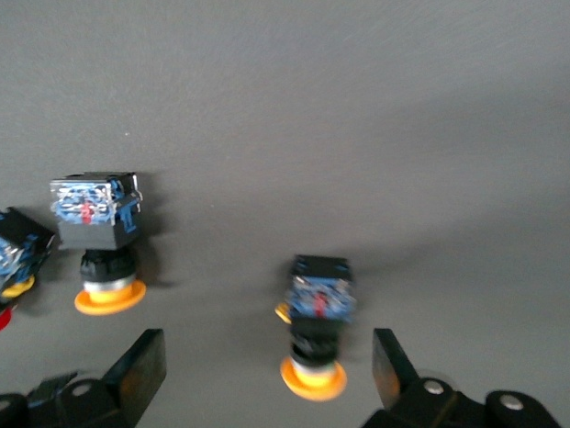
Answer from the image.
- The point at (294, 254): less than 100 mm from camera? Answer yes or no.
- no
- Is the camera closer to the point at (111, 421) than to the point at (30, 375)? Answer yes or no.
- yes
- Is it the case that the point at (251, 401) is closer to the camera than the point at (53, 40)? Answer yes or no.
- no
